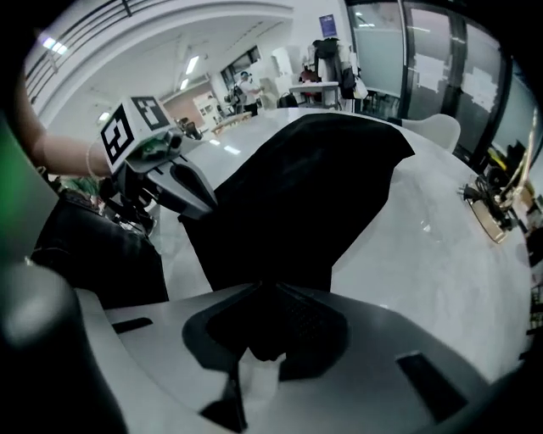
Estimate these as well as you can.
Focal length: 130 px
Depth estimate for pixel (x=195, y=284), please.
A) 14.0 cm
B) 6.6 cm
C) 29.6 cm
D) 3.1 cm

A

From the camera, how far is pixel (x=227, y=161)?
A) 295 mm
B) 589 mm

A

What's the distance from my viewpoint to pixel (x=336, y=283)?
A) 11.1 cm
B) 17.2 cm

A

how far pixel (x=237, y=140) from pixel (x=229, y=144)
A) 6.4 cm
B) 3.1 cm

B

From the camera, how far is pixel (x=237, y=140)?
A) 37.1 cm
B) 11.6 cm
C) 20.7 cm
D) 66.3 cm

A

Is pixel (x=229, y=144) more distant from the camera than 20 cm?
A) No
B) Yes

B

